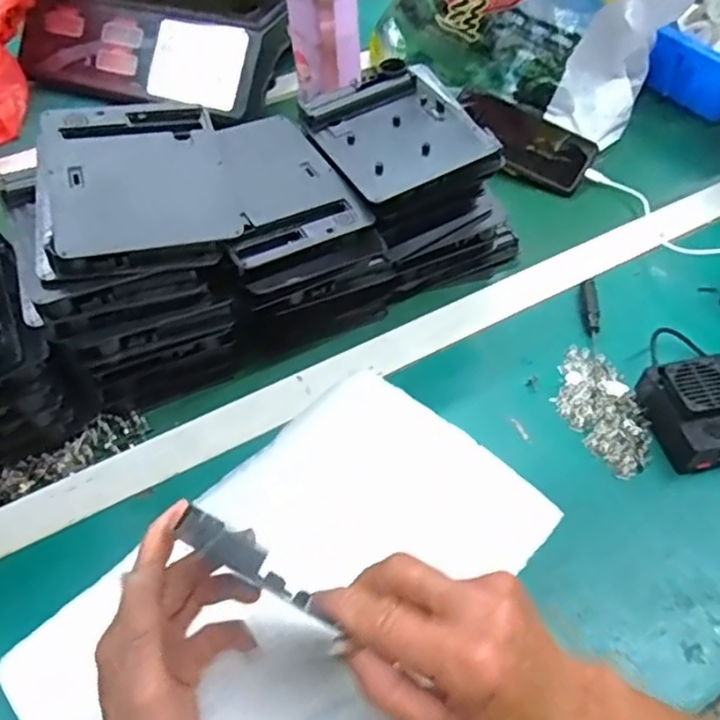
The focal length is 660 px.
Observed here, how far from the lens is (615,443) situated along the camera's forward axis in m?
0.48

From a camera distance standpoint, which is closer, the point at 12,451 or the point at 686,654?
the point at 686,654

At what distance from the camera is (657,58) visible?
77.9cm

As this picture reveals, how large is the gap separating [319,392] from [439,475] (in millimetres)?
119

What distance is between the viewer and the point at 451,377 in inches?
20.53

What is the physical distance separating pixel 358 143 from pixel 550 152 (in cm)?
44.4

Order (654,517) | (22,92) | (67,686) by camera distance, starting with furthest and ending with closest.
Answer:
(22,92) > (654,517) > (67,686)

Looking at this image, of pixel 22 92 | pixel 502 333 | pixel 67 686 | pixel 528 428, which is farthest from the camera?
pixel 22 92

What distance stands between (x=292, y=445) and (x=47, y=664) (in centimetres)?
20.4

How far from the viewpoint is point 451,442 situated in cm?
49.1

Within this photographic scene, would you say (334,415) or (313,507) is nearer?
(313,507)

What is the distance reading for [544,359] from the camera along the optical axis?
1.768 feet

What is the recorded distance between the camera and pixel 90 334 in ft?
1.45

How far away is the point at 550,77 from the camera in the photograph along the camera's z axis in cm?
71.9

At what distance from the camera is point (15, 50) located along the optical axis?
83.0cm

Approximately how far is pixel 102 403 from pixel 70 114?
0.698 feet

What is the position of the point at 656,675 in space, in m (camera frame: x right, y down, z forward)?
(0.176, 0.188, 0.392)

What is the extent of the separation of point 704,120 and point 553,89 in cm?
19.1

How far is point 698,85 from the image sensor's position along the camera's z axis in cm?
75.1

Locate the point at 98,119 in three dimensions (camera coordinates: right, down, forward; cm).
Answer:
(-18.2, -16.7, 45.8)

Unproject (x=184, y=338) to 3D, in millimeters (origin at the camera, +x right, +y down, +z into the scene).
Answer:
(-128, -16, 482)

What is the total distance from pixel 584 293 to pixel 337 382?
0.23 meters

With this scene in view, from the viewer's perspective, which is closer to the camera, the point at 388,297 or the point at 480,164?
the point at 480,164
